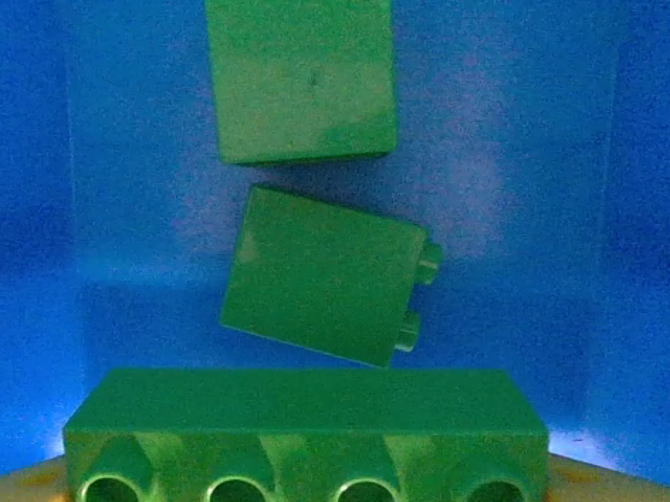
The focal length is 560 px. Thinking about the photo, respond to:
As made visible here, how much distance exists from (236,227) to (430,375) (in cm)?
6.6

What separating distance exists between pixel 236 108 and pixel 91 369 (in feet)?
0.270

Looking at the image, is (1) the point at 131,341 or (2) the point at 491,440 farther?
(1) the point at 131,341

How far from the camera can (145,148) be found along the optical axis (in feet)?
0.433

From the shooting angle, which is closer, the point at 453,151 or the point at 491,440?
the point at 491,440

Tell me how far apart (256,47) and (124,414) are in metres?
0.065

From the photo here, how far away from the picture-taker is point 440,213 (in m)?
0.133

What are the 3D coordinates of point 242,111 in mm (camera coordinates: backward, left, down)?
(-99, 17, -25)

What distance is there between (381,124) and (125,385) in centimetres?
6.1

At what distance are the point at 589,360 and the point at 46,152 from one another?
0.138 meters

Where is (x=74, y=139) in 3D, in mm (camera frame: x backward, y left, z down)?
(-133, 64, -27)

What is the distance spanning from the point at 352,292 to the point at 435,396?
44mm

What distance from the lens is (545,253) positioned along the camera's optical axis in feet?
0.437

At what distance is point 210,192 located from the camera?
13.3 centimetres

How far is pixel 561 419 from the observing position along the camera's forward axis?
5.42 inches

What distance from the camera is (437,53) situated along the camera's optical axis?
0.128 m

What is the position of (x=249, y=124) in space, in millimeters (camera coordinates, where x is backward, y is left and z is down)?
(-100, 15, -23)

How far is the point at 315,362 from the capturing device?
0.449ft

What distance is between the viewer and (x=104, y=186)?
13.4cm

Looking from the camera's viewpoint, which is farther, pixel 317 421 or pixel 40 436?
pixel 40 436

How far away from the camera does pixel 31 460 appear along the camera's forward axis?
117 millimetres
